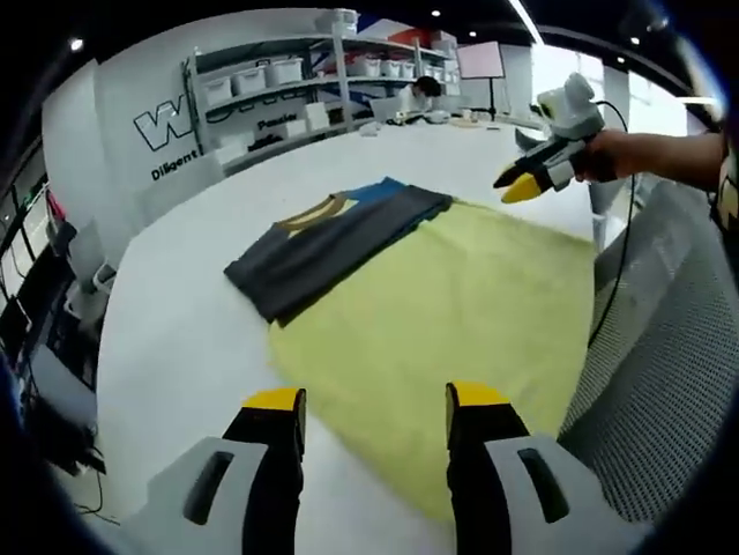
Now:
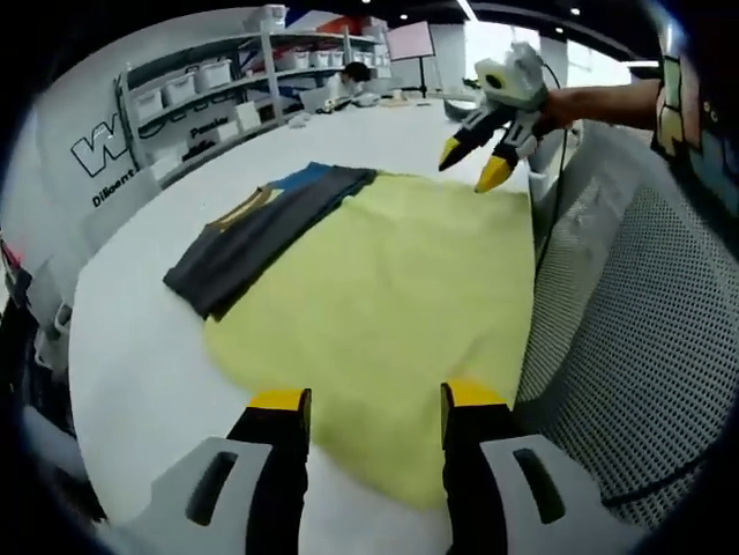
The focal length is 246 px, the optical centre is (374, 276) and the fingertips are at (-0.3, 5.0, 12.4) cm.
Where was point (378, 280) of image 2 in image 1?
[447, 309]
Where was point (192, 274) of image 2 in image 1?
[257, 273]
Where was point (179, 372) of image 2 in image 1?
[232, 369]
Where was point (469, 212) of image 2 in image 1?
[537, 253]
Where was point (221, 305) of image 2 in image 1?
[288, 312]
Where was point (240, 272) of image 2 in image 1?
[311, 281]
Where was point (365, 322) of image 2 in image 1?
[432, 352]
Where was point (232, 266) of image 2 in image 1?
[302, 273]
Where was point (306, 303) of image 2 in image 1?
[378, 325]
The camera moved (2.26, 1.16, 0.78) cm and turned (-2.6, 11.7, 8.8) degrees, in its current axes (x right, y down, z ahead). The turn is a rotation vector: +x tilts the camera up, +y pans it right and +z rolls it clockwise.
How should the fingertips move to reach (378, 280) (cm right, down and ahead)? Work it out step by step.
In image 1: (447, 309)
Lens distortion: too large to triangulate
Estimated depth ≈ 20.9 cm
Right of the camera = (x - centre x) * depth / focal length = (378 - 374) * 20.9 / 246 = 0.3 cm
Down from the camera = (y - centre y) * depth / focal length = (280 - 276) * 20.9 / 246 = 0.3 cm
From the fingertips = (right, down, depth) - fingertips = (0.3, 0.3, 20.9) - (-0.3, 5.0, 12.4) = (0.6, -4.7, 8.5) cm
If I closed now, would that point be between the fingertips? no
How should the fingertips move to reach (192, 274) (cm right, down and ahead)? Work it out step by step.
In image 1: (257, 273)
Lens distortion: too large to triangulate
Estimated depth ≈ 23.3 cm
Right of the camera ≈ -21.8 cm
Down from the camera ≈ -0.2 cm
From the fingertips = (right, down, depth) - fingertips = (-21.8, -0.2, 23.3) - (-0.3, 5.0, 12.4) = (-21.5, -5.2, 10.9) cm
If I closed now, would that point be between the fingertips? no
